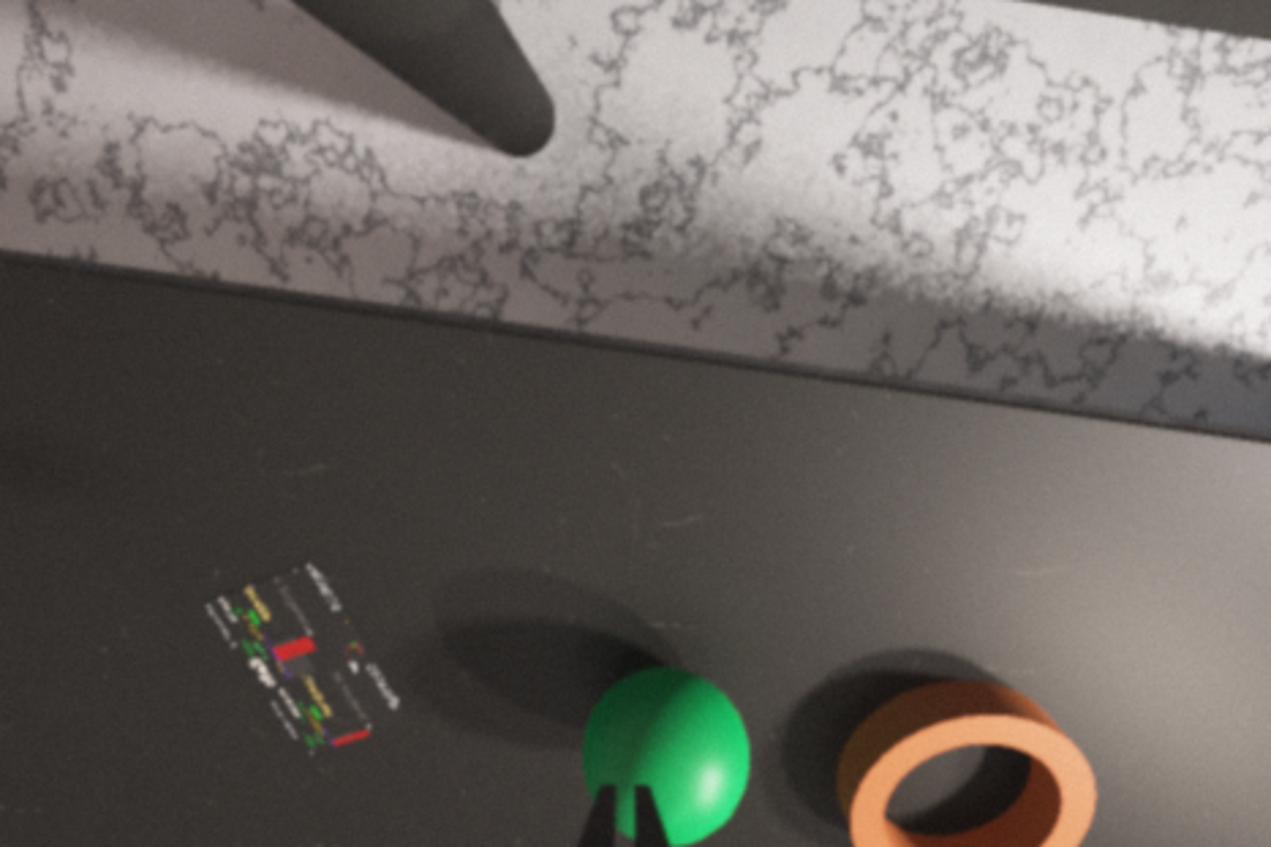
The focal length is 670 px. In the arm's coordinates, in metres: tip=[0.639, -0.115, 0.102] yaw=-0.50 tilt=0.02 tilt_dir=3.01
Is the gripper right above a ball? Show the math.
Ball: at (668, 750)
Where the gripper would land: (634, 560)
Offset right in the picture ~ 0.014 m
Offset up in the picture ~ -0.046 m
Picture right, in the arm's axes = (cos(yaw), sin(yaw)) = (cos(-0.50), sin(-0.50)) = (0.878, -0.479)
Picture up, in the arm's axes = (-sin(yaw), cos(yaw)) = (0.479, 0.878)
Move = offset right * picture right + offset up * picture up = 0.014 * (0.878, -0.479) + (-0.046) * (0.479, 0.878) = (-0.010, -0.047) m
New position = tip + move = (0.639, -0.115) + (-0.010, -0.047) = (0.629, -0.162) m
Distance to move = sqrt((-0.010)**2 + (-0.047)**2) = 0.048 m
Lined up (within 0.02 m)? 0.048 >= 0.02, so no
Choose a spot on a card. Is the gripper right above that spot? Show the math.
Card: at (308, 657)
Where the gripper would land: (634, 560)
Offset right in the picture ~ -0.143 m
Offset up in the picture ~ -0.051 m
Picture right, in the arm's axes = (cos(yaw), sin(yaw)) = (cos(-0.50), sin(-0.50)) = (0.878, -0.479)
Picture up, in the arm's axes = (-sin(yaw), cos(yaw)) = (0.479, 0.878)
Move = offset right * picture right + offset up * picture up = -0.143 * (0.878, -0.479) + (-0.051) * (0.479, 0.878) = (-0.150, 0.024) m
New position = tip + move = (0.639, -0.115) + (-0.150, 0.024) = (0.489, -0.091) m
Distance to move = sqrt((-0.150)**2 + 0.024**2) = 0.152 m
Lined up (within 0.02 m)? 0.152 >= 0.02, so no
